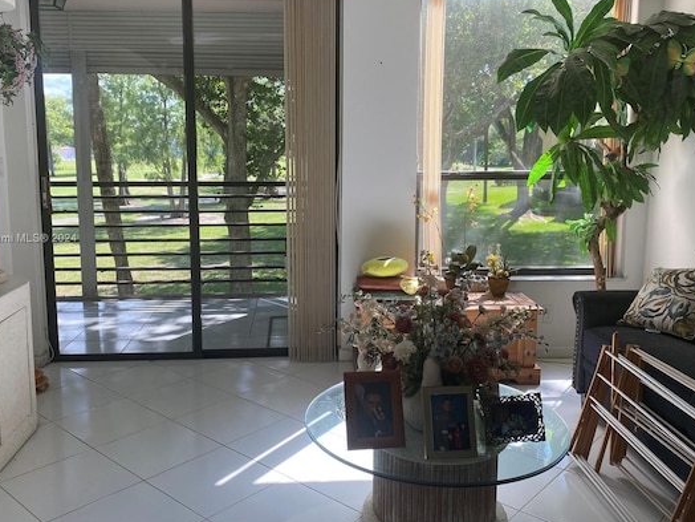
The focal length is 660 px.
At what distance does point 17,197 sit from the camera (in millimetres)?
4023

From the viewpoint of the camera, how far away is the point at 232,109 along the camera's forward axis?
418cm

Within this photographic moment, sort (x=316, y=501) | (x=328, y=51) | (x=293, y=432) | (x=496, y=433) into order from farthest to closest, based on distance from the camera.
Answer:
(x=328, y=51), (x=293, y=432), (x=316, y=501), (x=496, y=433)

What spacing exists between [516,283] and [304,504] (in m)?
2.29

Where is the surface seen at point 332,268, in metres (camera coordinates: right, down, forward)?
(-0.10, 0.05, 4.28)

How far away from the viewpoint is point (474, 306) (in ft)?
13.0

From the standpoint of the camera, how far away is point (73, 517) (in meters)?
2.52

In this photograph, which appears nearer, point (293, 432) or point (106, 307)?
point (293, 432)

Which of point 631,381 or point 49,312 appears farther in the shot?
point 49,312

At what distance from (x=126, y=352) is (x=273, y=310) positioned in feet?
3.32

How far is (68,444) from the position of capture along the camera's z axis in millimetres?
3119

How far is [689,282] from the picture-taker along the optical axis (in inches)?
127

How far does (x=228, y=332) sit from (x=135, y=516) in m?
2.04

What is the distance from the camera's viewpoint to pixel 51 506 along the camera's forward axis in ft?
8.49

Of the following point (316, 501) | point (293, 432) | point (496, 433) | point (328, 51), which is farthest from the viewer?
point (328, 51)

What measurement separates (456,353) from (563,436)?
529mm

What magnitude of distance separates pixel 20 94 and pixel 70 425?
200 centimetres

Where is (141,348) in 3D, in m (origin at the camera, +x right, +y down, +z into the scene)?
(-1.38, 0.58, 4.41)

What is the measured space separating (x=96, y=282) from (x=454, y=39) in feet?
9.40

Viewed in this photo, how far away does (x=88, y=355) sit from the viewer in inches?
169

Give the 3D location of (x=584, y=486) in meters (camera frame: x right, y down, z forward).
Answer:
(0.97, 0.92, 2.78)

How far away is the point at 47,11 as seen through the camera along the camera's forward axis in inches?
158

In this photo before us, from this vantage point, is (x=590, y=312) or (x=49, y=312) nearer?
(x=590, y=312)
